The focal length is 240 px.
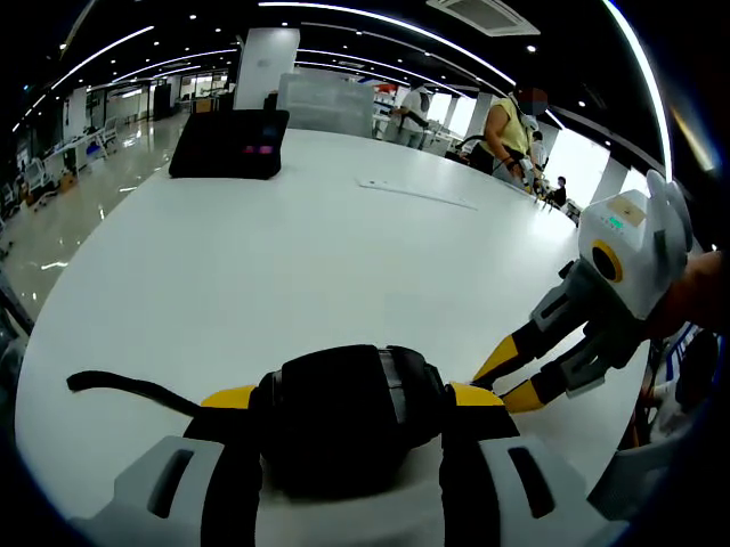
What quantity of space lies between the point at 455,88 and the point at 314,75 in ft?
21.482

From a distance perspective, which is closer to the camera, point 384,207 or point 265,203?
point 265,203

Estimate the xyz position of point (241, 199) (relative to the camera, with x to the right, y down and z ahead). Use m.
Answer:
(-0.179, -0.119, 0.323)

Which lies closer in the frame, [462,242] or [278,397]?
[278,397]

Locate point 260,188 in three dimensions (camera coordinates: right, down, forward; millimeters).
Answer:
(-165, -151, 363)

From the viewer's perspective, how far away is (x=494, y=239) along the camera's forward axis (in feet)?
1.407

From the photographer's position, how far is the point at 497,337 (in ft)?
0.745

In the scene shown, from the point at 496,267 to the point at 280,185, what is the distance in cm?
39.2

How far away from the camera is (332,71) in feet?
15.056

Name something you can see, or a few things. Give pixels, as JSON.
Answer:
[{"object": "black strap", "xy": [127, 383]}]

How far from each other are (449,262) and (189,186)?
45.2 centimetres

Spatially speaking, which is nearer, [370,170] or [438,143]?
[370,170]

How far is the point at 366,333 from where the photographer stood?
0.665 ft

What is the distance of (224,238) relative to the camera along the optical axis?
0.250 metres

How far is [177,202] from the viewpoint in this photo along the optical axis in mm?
288

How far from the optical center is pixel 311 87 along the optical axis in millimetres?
820

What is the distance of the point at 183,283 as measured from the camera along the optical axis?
0.618 feet

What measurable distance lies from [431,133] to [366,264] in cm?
328.4
